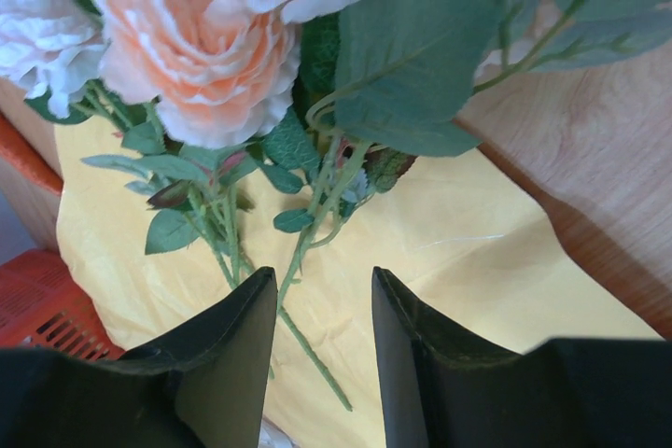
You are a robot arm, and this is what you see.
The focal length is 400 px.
What is the lateral distance, with direction, from the gripper tips to the stem at (307, 349)? -> left: 0.9cm
Verify: TCP axis passes within 2cm of the bouquet. Return a boolean. -> false
Along the approach axis, how far is the bouquet ahead of the jaws? -> 4.3cm
How far away along the pointing direction is the stem at (307, 349) from the gripper fingertips? -> 5.6cm
